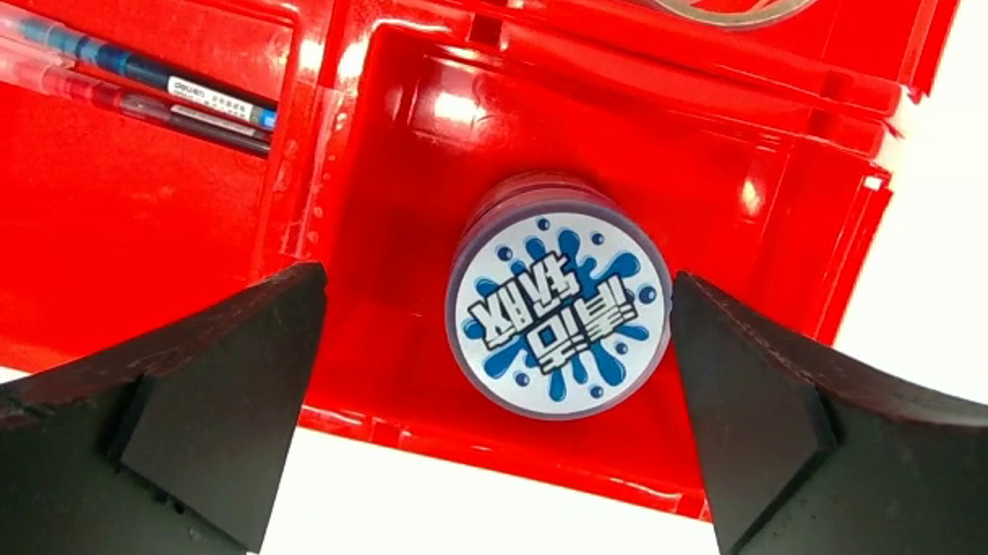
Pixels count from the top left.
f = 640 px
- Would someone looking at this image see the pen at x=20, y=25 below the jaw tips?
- no
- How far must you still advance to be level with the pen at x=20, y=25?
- 104 mm
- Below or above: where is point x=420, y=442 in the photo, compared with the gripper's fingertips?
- below
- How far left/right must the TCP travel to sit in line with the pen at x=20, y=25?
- left: 166 mm
